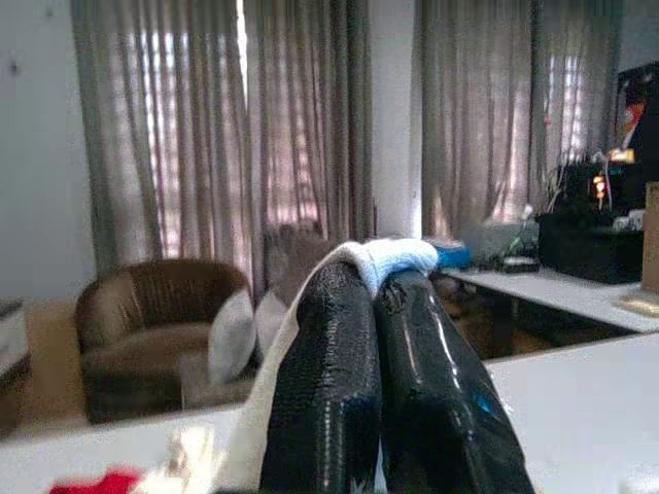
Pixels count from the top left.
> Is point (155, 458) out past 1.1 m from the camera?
no
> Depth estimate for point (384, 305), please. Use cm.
7.9 cm or so.
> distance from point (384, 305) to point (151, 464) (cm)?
Around 55.7 cm, point to point.
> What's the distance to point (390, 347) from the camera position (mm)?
69 mm.
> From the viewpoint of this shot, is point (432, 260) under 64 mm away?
no
